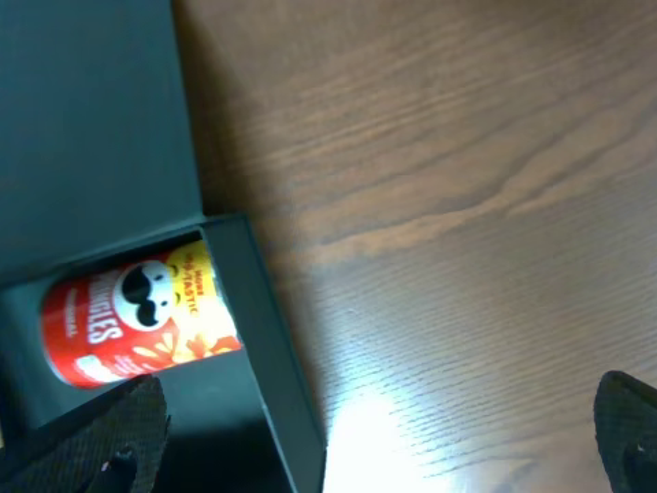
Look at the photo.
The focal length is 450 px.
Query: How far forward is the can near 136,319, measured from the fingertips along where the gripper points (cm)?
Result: 12.0
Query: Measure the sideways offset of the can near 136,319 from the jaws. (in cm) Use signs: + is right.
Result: -12.4
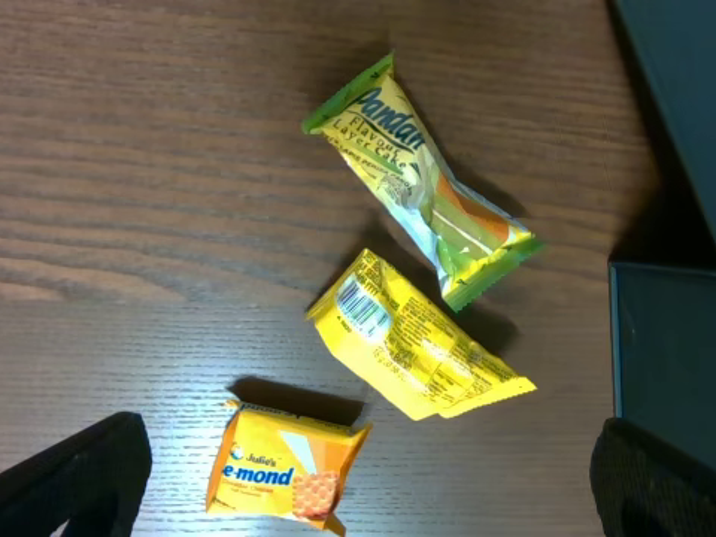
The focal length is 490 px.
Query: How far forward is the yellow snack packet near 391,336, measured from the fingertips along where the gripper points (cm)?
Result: 12.1
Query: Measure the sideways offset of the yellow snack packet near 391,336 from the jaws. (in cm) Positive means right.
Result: +1.2
